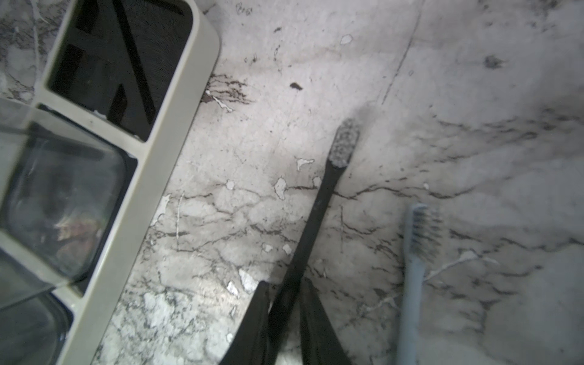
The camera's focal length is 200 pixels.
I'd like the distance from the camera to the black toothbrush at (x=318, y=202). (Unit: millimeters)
approximately 97 mm
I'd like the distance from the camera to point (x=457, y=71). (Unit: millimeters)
approximately 94 mm
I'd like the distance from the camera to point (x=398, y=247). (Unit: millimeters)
approximately 93 mm
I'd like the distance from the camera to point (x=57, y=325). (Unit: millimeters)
approximately 102 mm
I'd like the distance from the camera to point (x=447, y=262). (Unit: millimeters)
approximately 89 mm
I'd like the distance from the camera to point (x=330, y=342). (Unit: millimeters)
approximately 61 mm
